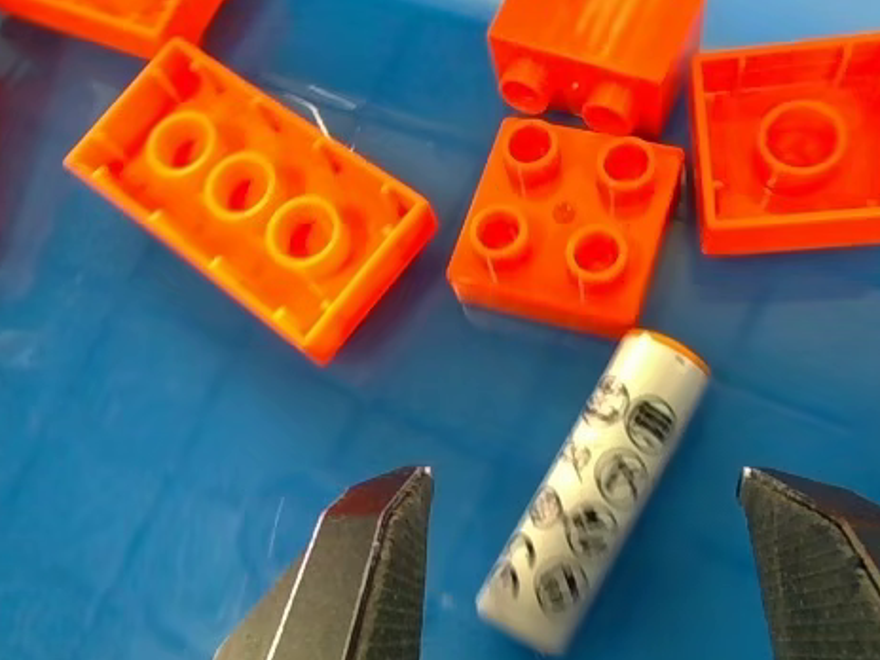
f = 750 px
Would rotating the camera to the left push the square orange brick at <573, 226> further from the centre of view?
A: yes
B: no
A: yes
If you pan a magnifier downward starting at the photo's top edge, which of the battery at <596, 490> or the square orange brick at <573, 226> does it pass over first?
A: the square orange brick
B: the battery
A: the square orange brick
